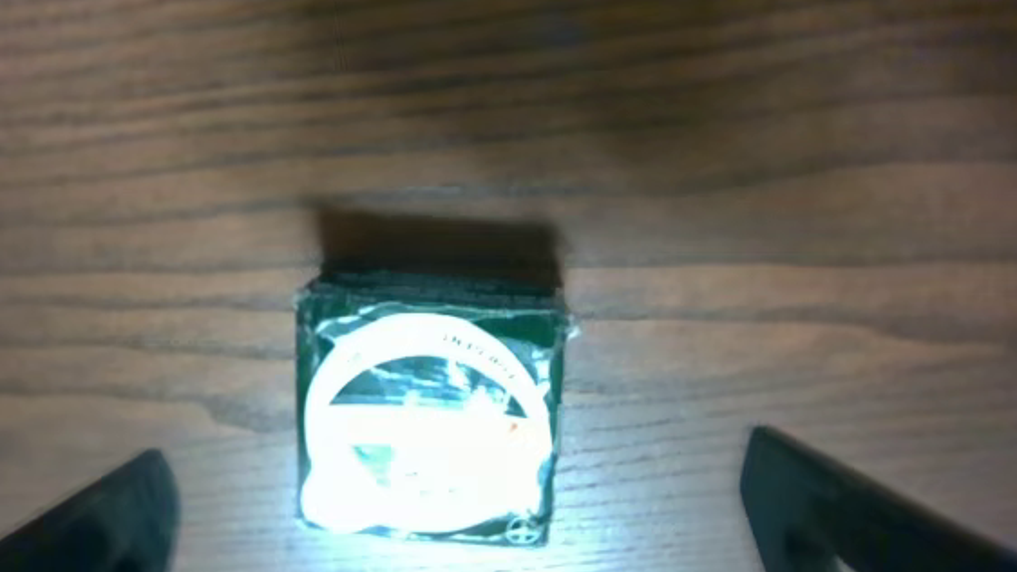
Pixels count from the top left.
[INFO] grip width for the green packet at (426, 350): 5.9 cm.
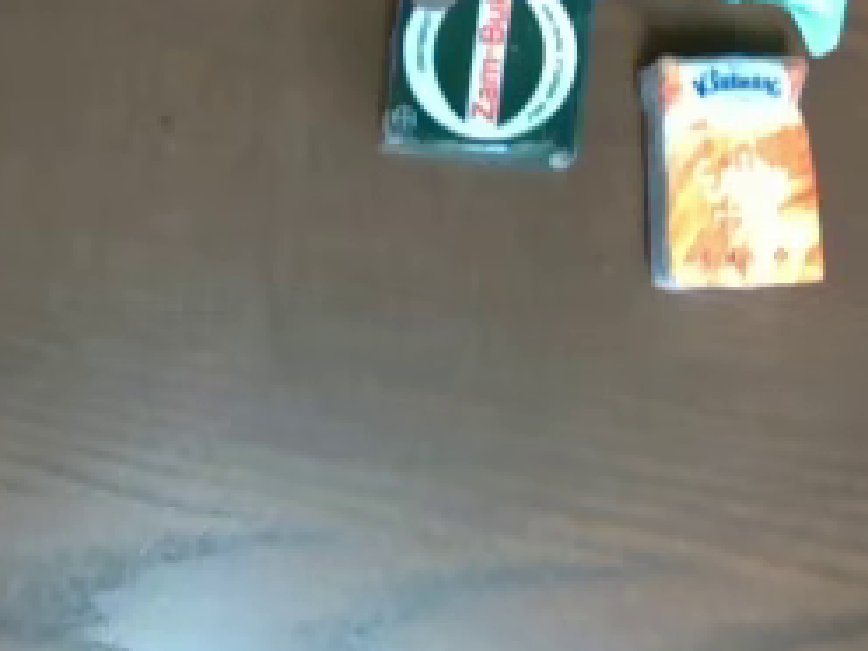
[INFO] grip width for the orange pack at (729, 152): 5.1 cm.
